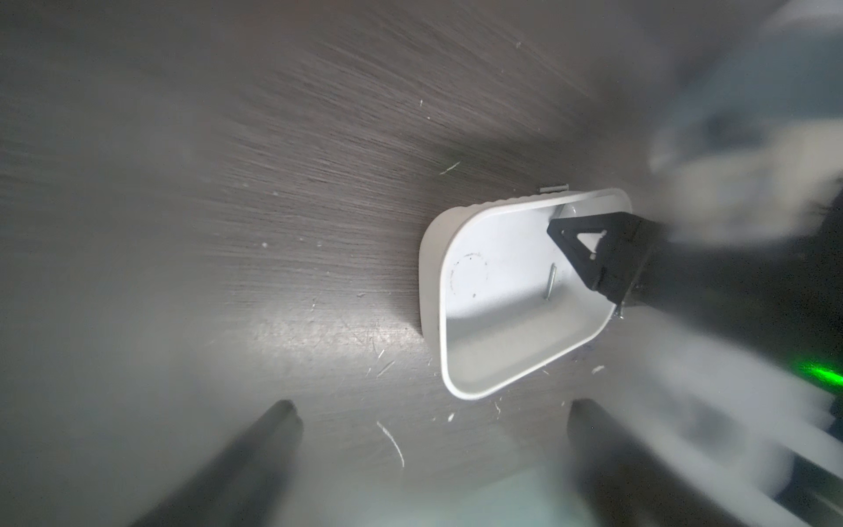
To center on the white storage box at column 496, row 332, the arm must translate right.
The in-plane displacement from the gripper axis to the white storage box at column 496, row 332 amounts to 8 centimetres right and 13 centimetres down.
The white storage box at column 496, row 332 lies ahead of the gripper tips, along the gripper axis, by 20 centimetres.
